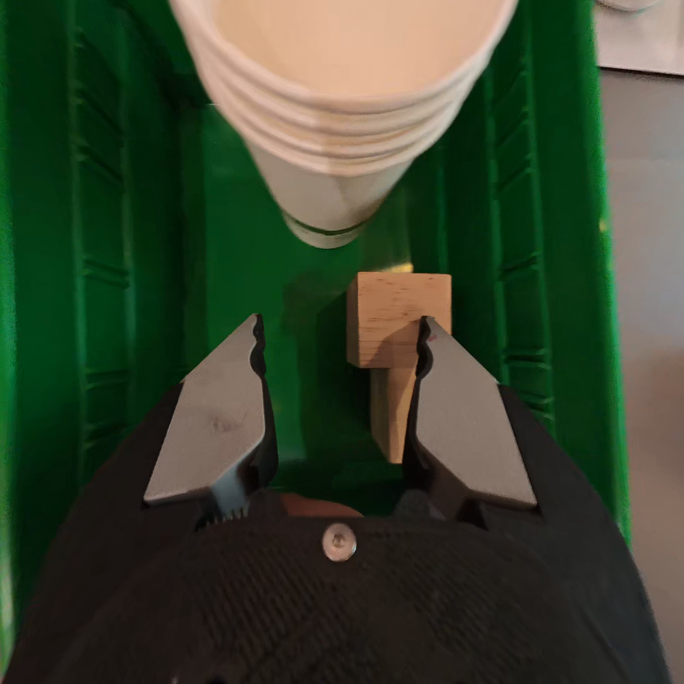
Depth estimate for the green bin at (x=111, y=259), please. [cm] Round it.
13 cm
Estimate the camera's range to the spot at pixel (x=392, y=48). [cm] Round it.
8 cm
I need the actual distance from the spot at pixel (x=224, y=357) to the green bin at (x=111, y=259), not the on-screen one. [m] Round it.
0.08 m
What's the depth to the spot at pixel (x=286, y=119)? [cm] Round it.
7 cm
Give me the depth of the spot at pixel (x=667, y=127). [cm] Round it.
23 cm
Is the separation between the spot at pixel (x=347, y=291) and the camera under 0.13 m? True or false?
false
